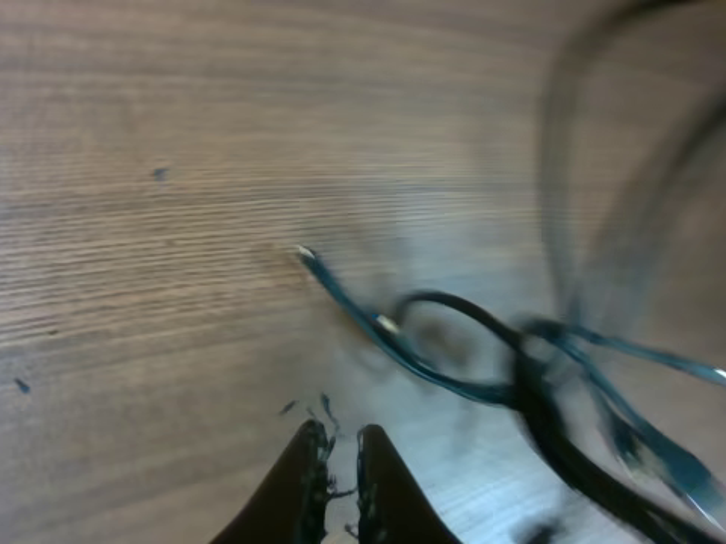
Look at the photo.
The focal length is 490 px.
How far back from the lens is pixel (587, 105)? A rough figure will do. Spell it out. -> Thirty-seven centimetres.
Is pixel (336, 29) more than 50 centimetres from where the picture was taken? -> No.
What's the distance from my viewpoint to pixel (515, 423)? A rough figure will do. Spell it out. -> Thirty-three centimetres.
